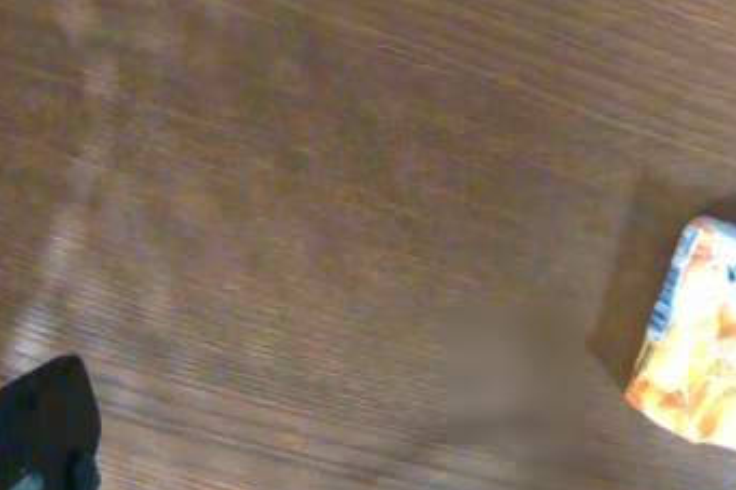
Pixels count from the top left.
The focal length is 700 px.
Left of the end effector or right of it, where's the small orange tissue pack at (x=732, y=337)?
Right.

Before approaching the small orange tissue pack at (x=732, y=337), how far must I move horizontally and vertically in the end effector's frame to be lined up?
10.2 cm right and 10.0 cm down.

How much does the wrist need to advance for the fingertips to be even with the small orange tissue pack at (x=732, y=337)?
12.3 cm.

